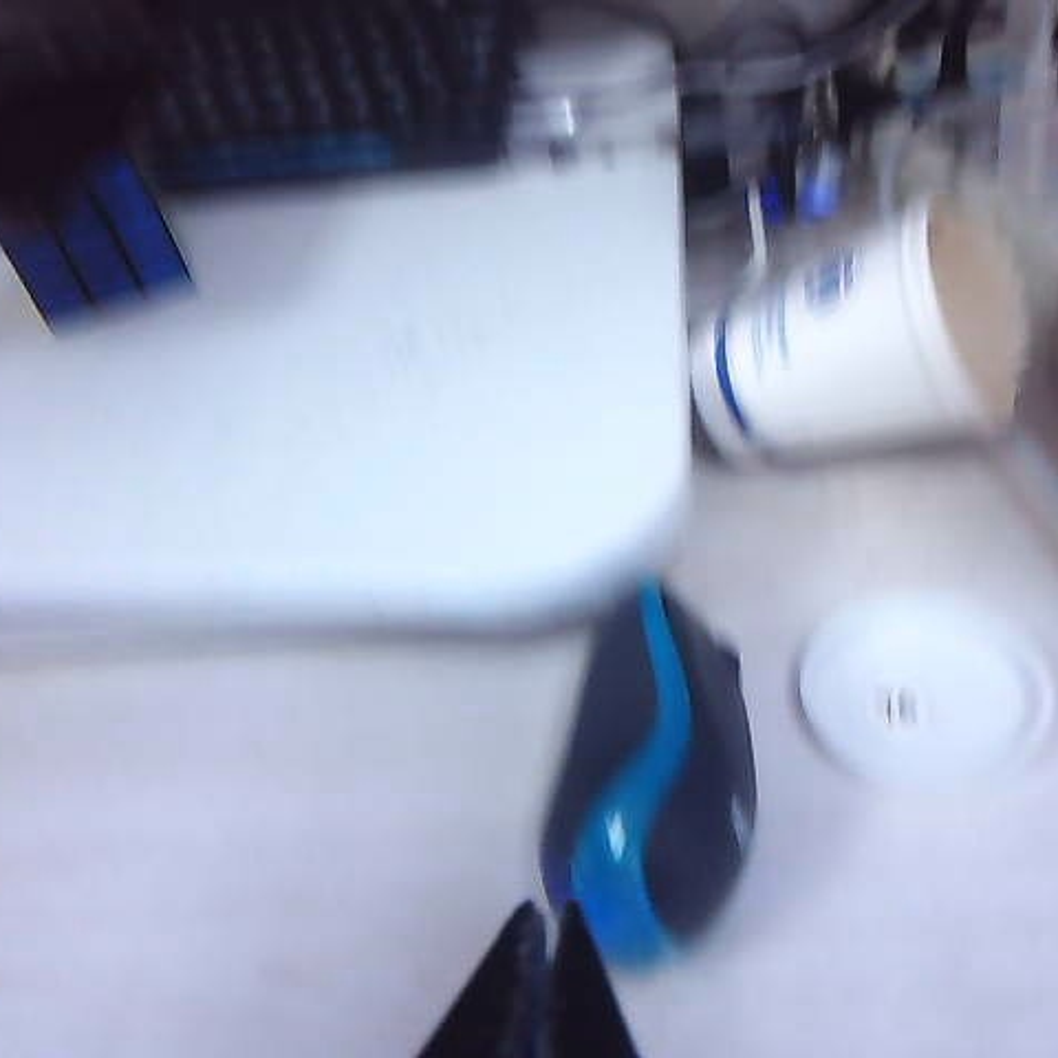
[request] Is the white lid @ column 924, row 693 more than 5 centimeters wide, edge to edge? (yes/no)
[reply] Yes
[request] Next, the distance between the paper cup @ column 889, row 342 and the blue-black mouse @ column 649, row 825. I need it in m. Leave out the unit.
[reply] 0.172
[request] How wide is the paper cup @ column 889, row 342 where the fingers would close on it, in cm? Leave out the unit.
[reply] 6.7
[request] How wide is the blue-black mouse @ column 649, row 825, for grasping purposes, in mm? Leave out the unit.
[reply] 44
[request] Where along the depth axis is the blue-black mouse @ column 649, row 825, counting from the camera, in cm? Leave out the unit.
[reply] 20.7
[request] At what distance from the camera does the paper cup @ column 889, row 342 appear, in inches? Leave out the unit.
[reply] 12.1
